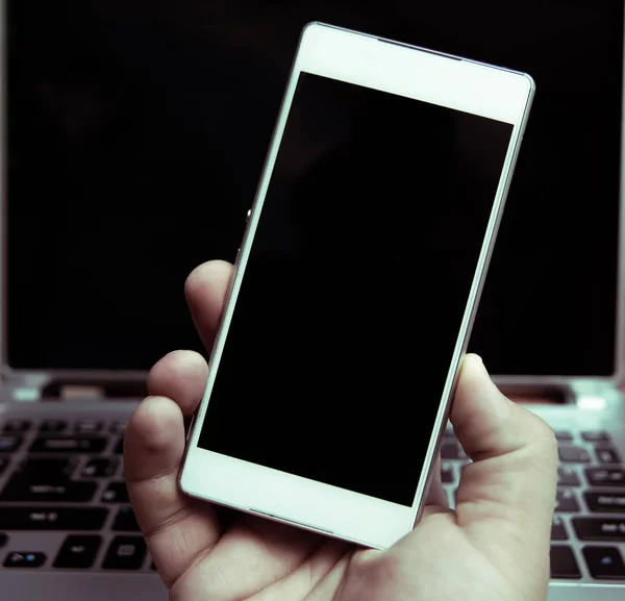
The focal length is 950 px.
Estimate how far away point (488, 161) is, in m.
0.29
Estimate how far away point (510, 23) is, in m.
0.38
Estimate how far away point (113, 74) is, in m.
0.39
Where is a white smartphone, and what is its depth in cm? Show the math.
Pixel: (354, 285)
Endpoints: (292, 523), (421, 48)
Span in pixels = √((421 − 292)² + (523 − 48)²) = 492 px
Actual span ≈ 15.2 cm
Distance = focal length × actual span / span in pixels = 950 × 15.2 / 492 = 29.3 cm
